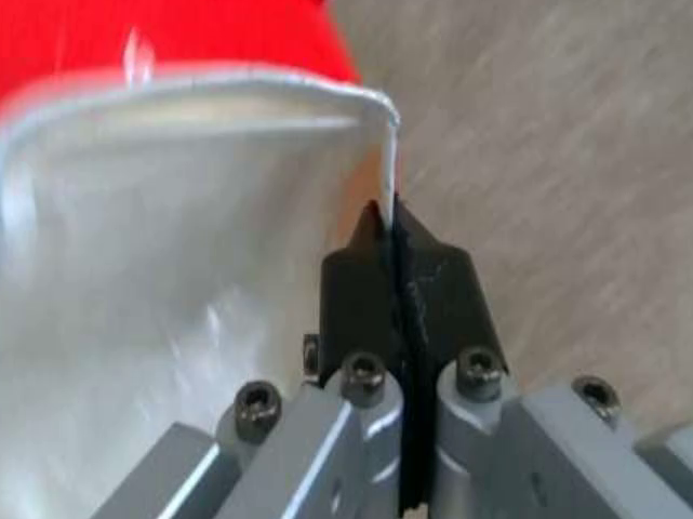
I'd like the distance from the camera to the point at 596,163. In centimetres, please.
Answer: Its depth is about 27.8 cm.
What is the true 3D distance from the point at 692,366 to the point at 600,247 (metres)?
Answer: I'd say 0.076 m.
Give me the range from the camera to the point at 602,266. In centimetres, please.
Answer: The camera is 27.2 cm from the point at 602,266.
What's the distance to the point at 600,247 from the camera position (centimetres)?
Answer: I'd estimate 27.3 cm.
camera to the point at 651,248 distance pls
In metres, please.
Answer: The point at 651,248 sits about 0.286 m away.
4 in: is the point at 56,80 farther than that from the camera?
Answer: Yes.
